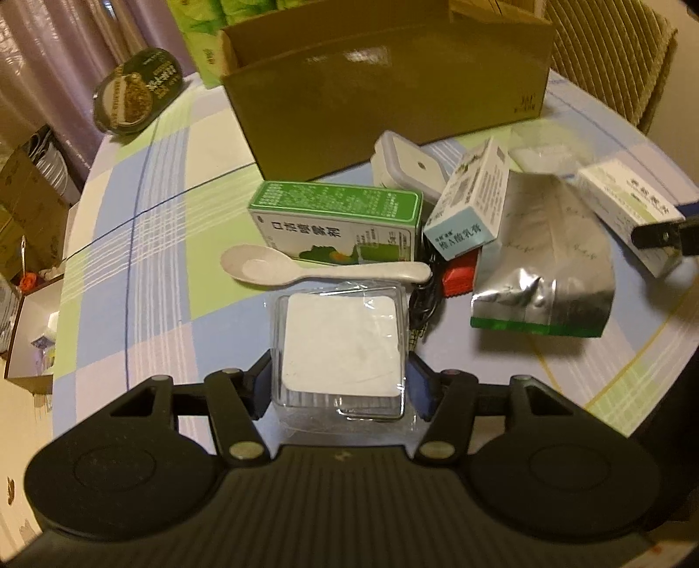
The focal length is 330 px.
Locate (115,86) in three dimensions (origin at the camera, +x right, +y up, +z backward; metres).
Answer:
(-0.382, 0.322, -0.373)

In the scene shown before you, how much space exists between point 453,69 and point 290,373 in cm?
27.5

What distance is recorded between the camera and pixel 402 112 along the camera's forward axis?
0.26 metres

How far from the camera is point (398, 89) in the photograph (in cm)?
23.8

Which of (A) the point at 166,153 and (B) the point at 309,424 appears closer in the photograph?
(B) the point at 309,424

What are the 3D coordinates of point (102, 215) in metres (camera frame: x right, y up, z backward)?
(-0.320, 0.084, -0.339)

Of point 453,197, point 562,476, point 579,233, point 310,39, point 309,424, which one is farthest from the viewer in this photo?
point 310,39

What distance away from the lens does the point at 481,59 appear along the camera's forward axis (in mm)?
229

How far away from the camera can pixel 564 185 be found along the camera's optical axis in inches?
6.79

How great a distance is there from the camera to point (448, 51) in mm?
216

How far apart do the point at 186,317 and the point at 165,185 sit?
0.20 meters

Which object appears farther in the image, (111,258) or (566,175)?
(111,258)

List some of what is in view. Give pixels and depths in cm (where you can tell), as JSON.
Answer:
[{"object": "black cable", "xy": [421, 301]}, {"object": "silver foil bag", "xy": [550, 258], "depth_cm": 14.3}, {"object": "green box", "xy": [341, 223], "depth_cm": 19.4}, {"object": "blue-ended box", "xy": [472, 209], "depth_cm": 16.2}, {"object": "round tin", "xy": [135, 91], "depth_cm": 41.0}, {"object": "white spoon", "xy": [315, 271], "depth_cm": 22.9}]

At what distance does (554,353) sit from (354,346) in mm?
139

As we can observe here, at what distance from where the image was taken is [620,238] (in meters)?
0.21

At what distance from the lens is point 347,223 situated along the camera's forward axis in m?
0.19

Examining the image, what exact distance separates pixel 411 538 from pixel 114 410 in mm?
79

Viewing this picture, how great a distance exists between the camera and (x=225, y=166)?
0.34 meters
